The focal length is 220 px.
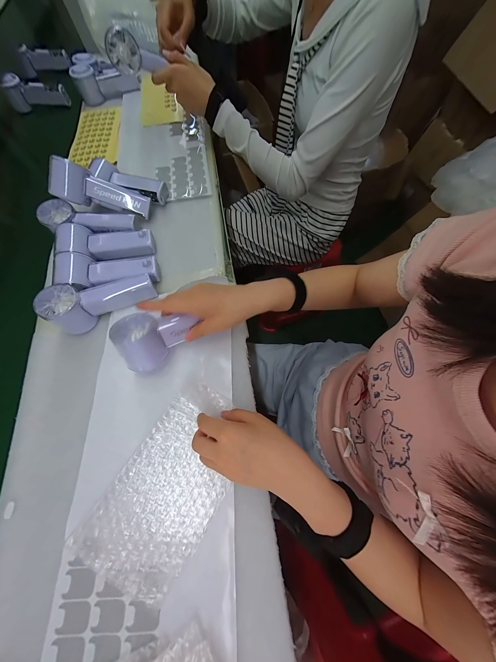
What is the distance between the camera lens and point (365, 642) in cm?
40.0

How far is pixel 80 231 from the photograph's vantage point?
14.41 inches

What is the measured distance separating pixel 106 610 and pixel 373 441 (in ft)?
1.094

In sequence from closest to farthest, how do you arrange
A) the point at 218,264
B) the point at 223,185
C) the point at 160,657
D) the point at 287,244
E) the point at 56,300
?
the point at 160,657 → the point at 56,300 → the point at 218,264 → the point at 287,244 → the point at 223,185

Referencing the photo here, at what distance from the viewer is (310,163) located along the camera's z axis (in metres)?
0.453

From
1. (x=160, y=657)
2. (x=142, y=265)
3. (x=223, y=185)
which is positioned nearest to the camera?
(x=160, y=657)

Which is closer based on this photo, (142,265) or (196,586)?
(196,586)

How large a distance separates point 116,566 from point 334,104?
703 mm

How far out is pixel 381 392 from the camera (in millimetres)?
236

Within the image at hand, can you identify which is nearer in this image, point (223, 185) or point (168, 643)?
point (168, 643)

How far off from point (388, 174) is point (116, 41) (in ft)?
3.498

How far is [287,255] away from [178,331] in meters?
0.509

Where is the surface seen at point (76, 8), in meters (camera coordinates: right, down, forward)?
(-0.464, -0.872, 0.601)

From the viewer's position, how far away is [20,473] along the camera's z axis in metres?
0.287

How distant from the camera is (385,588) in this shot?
0.738 ft

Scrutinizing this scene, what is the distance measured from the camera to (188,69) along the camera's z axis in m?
0.415

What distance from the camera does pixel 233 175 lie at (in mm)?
951

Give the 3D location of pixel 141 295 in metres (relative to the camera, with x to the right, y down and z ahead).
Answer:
(-0.172, -0.057, 0.359)

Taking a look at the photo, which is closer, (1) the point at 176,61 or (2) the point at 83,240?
(2) the point at 83,240

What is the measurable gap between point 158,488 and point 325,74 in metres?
0.674

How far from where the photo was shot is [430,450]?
17.8cm

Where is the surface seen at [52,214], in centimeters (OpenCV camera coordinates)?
(-32.8, -19.6, 37.2)

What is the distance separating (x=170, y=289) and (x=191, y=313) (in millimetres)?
131
